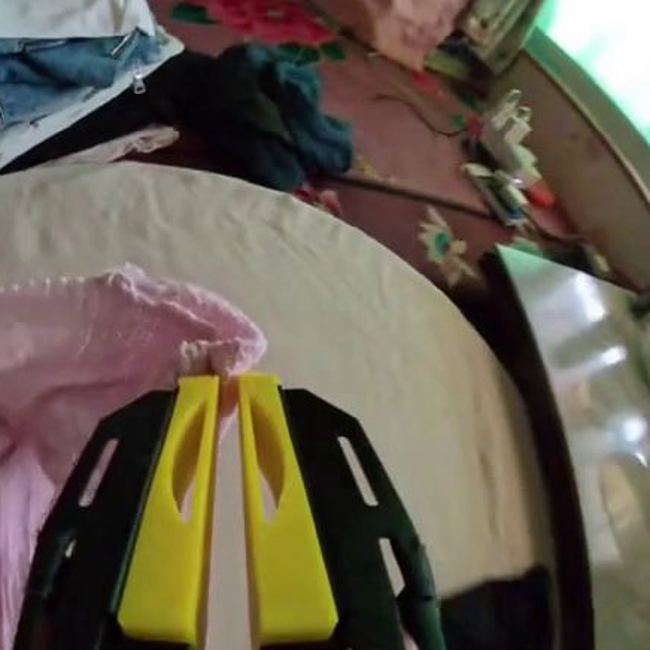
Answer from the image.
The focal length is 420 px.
d(the surface at (258, 142), the surface at (401, 234)) (cm): 26.2
the surface at (258, 142) depth (from camera) (cm): 54.4
the surface at (556, 120) distance to camera (cm): 109.8
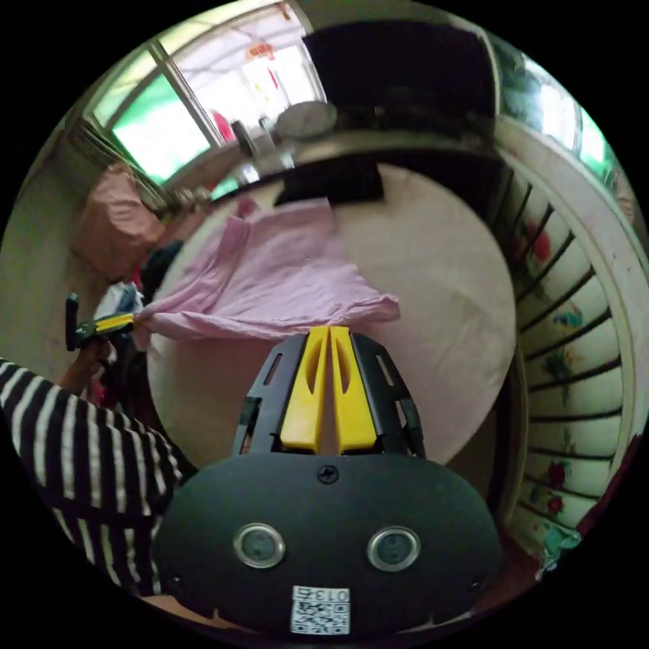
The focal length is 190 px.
d(the surface at (184, 187), the surface at (323, 259)) (cm): 166.4
the surface at (182, 433) depth (from camera) (cm): 31.5
the surface at (323, 259) distance to camera (cm): 36.7
